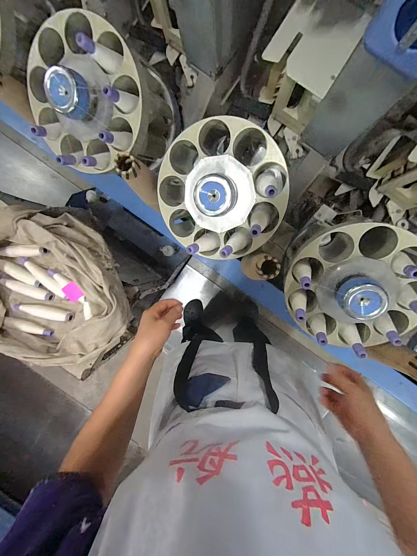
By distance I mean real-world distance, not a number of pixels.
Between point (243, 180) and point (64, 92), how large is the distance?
0.358 meters

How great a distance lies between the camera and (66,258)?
2.091ft

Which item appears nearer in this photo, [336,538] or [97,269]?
[336,538]

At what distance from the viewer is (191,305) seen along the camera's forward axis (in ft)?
4.127

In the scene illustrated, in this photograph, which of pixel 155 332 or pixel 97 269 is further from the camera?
pixel 97 269

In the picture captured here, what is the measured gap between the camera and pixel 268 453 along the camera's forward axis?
0.717 feet

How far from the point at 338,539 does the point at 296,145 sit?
667mm

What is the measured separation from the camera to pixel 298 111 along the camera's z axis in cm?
51.1

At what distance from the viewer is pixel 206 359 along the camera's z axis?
504mm

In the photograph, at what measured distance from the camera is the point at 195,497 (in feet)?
0.584

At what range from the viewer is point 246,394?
39.7cm

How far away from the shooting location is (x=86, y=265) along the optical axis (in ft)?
2.058

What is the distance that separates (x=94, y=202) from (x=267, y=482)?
1.197 metres

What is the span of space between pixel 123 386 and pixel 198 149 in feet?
1.411

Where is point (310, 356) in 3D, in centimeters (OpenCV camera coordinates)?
(52.3, 40.3, 115.6)

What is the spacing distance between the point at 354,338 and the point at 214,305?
0.852 meters

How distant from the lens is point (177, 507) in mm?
177

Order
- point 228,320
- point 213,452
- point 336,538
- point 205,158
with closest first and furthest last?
point 336,538 < point 213,452 < point 205,158 < point 228,320

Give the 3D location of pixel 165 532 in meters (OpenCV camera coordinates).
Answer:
(-0.031, 0.188, 0.166)

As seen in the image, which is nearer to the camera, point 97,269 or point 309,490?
point 309,490

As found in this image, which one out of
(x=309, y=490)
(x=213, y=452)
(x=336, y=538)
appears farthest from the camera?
(x=213, y=452)

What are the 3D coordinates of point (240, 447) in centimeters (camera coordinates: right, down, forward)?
(3.2, 17.0, 22.5)

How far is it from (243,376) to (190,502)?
0.265 metres
